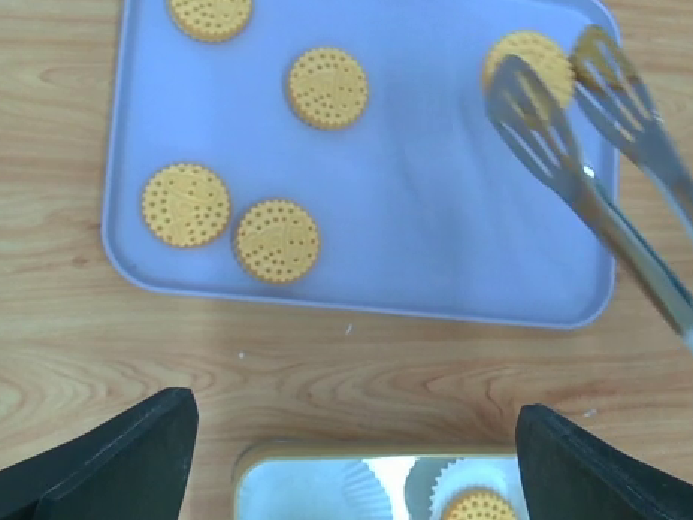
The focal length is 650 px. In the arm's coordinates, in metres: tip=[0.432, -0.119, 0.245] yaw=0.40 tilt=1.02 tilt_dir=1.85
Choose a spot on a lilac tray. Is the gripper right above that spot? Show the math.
Lilac tray: at (457, 241)
Spot straight below the gripper: (278, 411)
Error right in the picture: about 0.105 m
Error up in the picture: about 0.105 m
Picture right, in the arm's axes = (cos(yaw), sin(yaw)) = (cos(0.40), sin(0.40)) = (0.921, 0.389)
Picture up, in the arm's axes = (-sin(yaw), cos(yaw)) = (-0.389, 0.921)
Move = error right * picture right + error up * picture up = 0.105 * (0.921, 0.389) + 0.105 * (-0.389, 0.921) = (0.056, 0.138) m
Target = tip + move = (0.432, -0.119) + (0.056, 0.138) = (0.488, 0.019) m
Length of the move = sqrt(0.056^2 + 0.138^2) = 0.149 m
Lined up (within 0.02 m)? 0.149 >= 0.02, so no
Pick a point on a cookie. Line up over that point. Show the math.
Cookie: at (324, 75)
Spot straight below the gripper: (278, 411)
Error right in the picture: about 0.018 m
Error up in the picture: about 0.197 m
Picture right, in the arm's axes = (cos(yaw), sin(yaw)) = (cos(0.40), sin(0.40)) = (0.921, 0.389)
Picture up, in the arm's axes = (-sin(yaw), cos(yaw)) = (-0.389, 0.921)
Move = error right * picture right + error up * picture up = 0.018 * (0.921, 0.389) + 0.197 * (-0.389, 0.921) = (-0.060, 0.188) m
Target = tip + move = (0.432, -0.119) + (-0.060, 0.188) = (0.372, 0.069) m
Length of the move = sqrt((-0.060)^2 + 0.188^2) = 0.197 m
Lined up already (within 0.02 m)? 0.197 >= 0.02, so no
